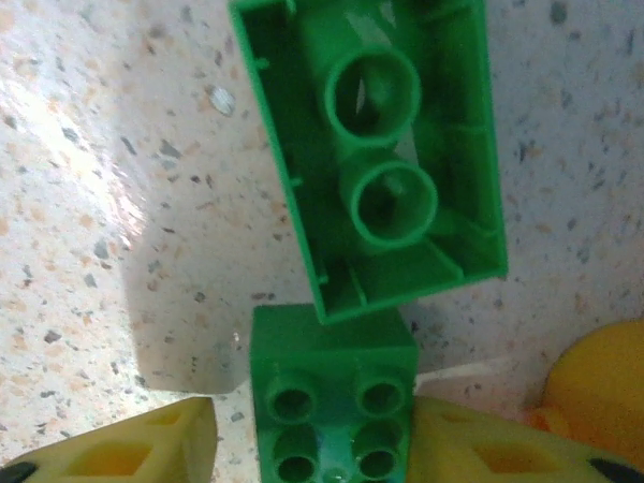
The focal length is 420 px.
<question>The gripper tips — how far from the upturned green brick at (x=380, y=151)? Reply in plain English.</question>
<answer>Around 0.060 meters to the upturned green brick at (x=380, y=151).</answer>
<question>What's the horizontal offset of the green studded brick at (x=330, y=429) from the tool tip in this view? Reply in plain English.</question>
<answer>My estimate is 0.004 meters to the right.</answer>
